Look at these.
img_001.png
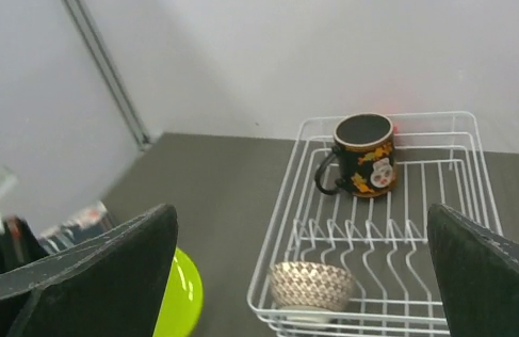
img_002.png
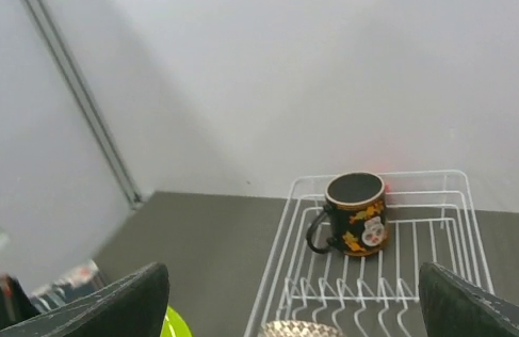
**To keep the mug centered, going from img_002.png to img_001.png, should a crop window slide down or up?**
up

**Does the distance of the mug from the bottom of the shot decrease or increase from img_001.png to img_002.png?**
decrease

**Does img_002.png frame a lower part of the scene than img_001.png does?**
no

